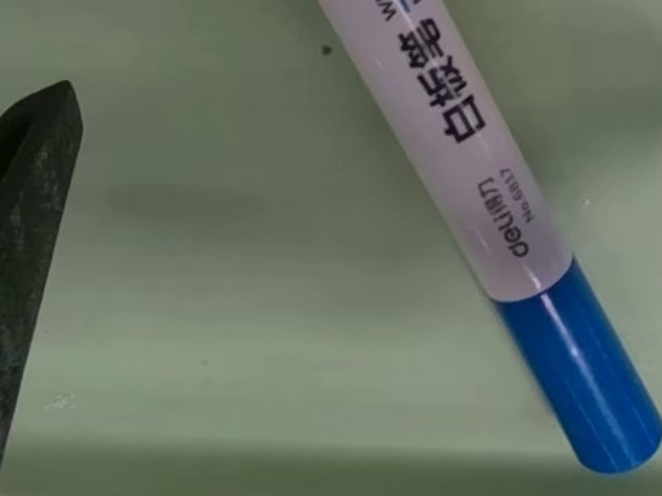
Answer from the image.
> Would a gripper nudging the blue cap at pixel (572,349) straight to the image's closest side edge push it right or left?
right
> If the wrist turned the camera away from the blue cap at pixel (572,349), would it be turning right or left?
left
